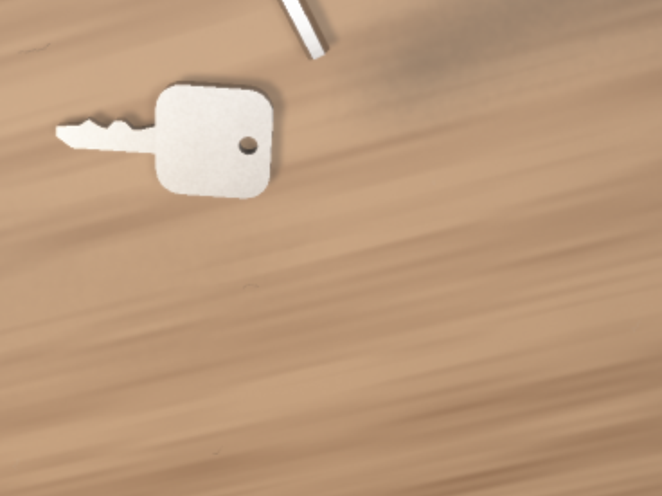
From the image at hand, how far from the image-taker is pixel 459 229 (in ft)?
0.63

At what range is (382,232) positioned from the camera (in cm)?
19.3

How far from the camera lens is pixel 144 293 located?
0.652 feet

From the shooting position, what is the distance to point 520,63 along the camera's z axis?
0.580 feet

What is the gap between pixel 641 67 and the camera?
6.99 inches

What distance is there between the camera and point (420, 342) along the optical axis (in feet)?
0.68

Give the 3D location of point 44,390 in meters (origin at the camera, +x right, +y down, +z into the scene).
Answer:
(-0.069, 0.035, 0.210)

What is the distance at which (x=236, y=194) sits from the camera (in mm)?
185

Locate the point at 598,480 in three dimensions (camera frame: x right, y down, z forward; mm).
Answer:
(68, 59, 225)

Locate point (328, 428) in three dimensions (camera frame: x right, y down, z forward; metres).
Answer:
(-0.001, 0.044, 0.217)

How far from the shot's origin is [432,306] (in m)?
0.20

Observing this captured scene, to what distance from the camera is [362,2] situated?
0.560ft

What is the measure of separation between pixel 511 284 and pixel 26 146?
4.34 inches
